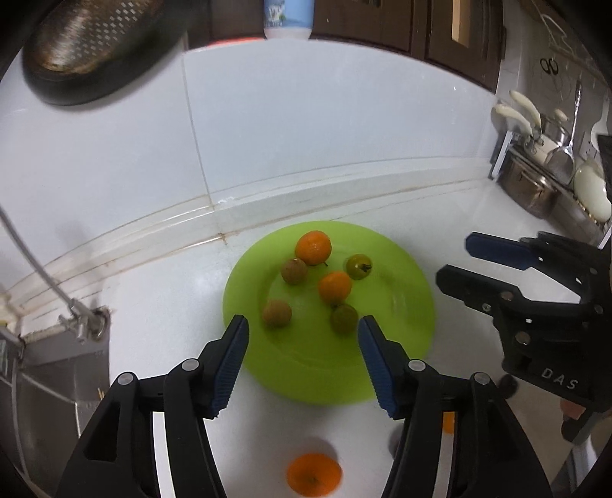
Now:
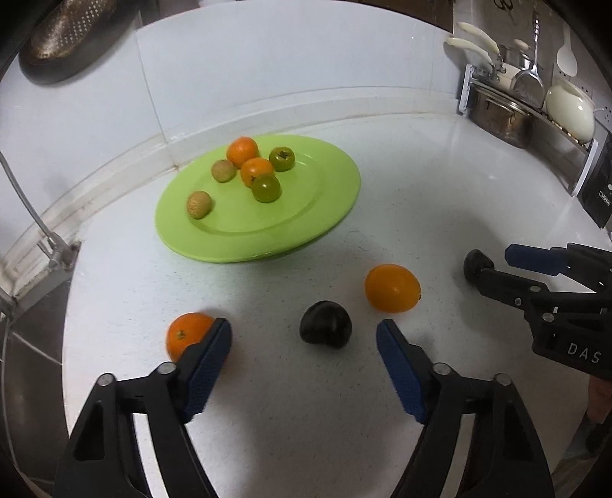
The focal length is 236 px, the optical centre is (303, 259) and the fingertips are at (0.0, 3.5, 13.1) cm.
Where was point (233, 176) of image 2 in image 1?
[304, 278]
